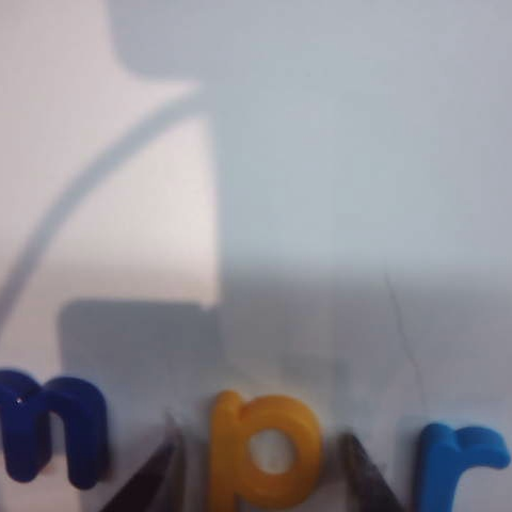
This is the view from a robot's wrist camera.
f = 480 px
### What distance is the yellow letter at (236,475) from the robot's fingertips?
approx. 0.011 meters

